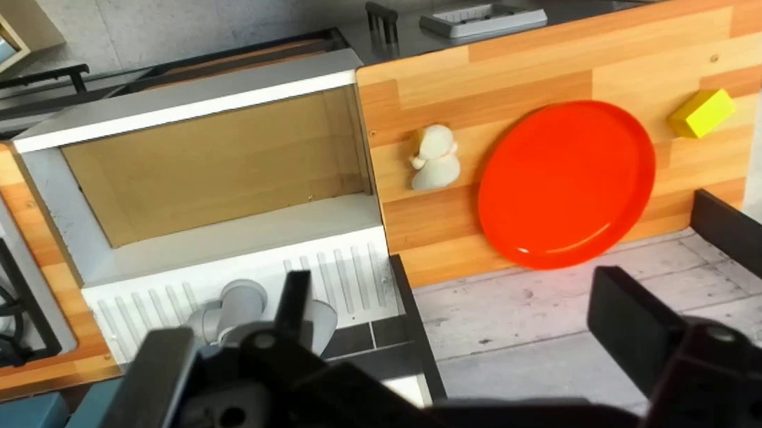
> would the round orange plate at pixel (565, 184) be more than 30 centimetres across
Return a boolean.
false
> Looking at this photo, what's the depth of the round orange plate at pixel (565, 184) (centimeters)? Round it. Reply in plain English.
I'd say 55 centimetres.
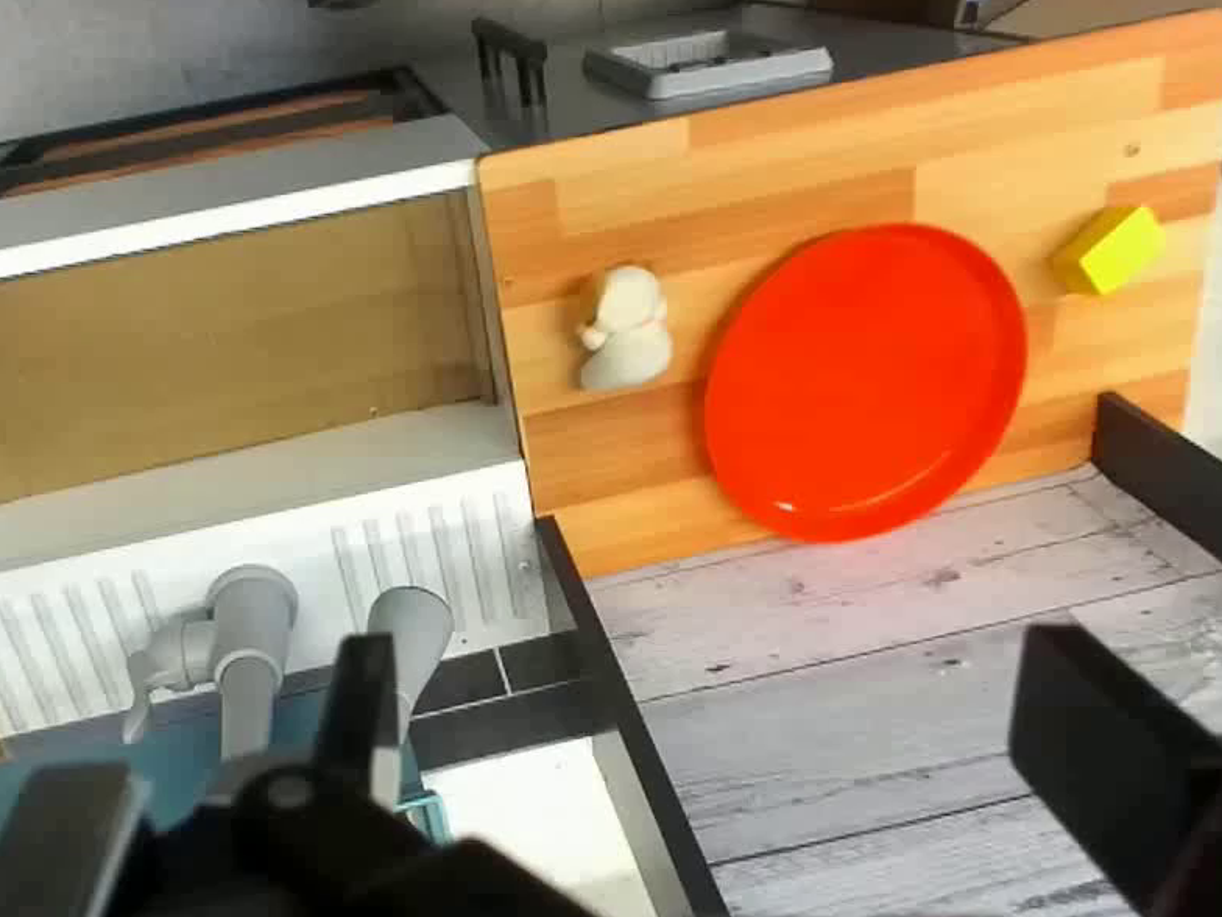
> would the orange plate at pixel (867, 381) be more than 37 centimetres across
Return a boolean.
false
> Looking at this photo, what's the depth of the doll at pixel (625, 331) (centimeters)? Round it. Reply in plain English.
I'd say 60 centimetres.
